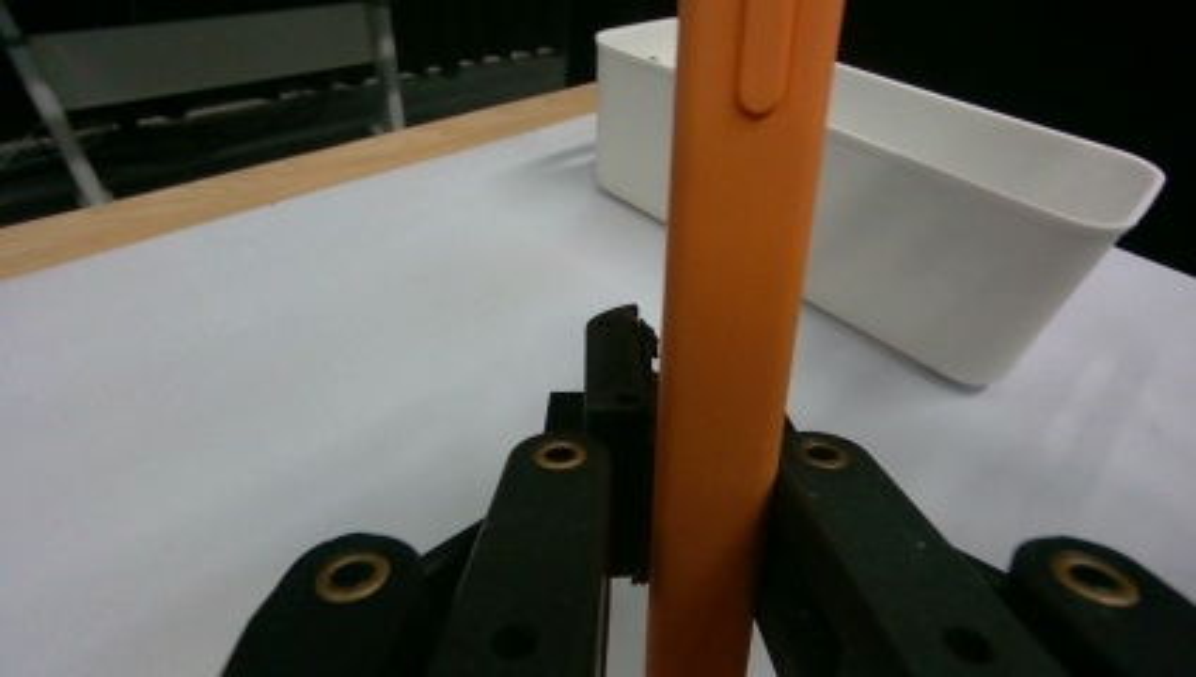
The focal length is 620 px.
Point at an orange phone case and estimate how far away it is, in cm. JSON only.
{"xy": [757, 46], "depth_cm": 5.3}
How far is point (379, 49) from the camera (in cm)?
163.4
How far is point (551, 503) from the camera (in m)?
0.066
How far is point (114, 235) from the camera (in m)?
0.367
